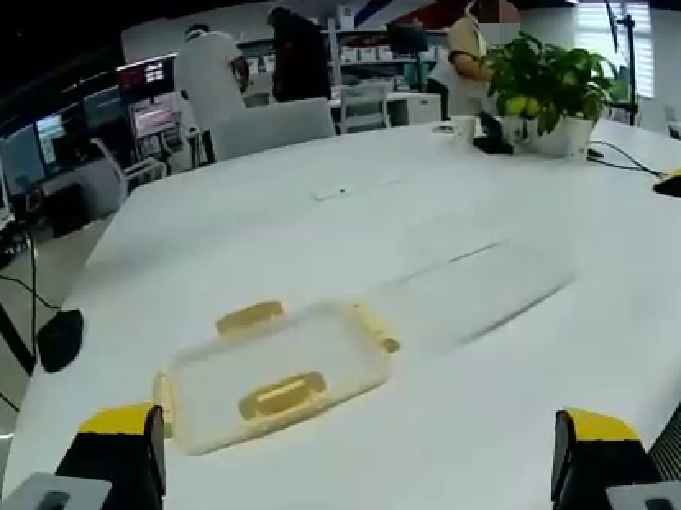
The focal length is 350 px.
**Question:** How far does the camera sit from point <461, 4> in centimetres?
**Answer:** 493 centimetres

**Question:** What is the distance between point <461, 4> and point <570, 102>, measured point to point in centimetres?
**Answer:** 629 centimetres

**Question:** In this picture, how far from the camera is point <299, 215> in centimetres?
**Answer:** 55 centimetres

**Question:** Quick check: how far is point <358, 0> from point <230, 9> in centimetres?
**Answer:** 223 centimetres

